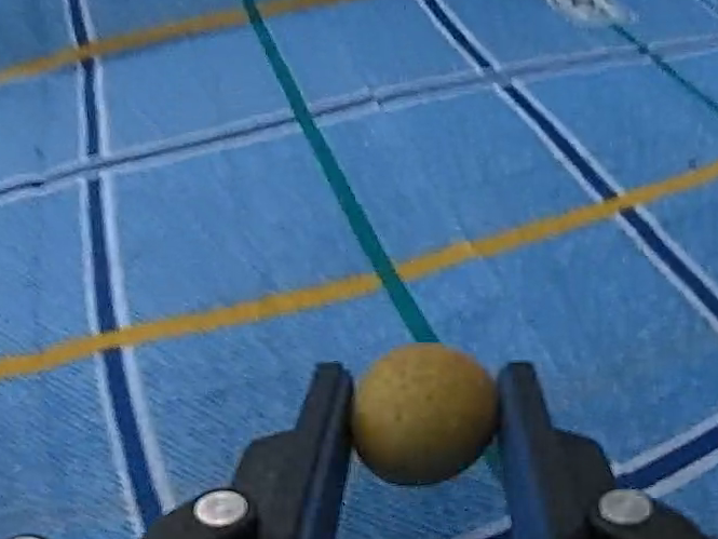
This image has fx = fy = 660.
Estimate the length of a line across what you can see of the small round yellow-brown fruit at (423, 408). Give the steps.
Actual size: about 2.5 cm
Opposite edges: (423, 344), (423, 484)
Size in the image = 484 - 344 = 140 px
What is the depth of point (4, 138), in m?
0.221
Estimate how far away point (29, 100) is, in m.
0.237
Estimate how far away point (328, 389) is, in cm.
10.8
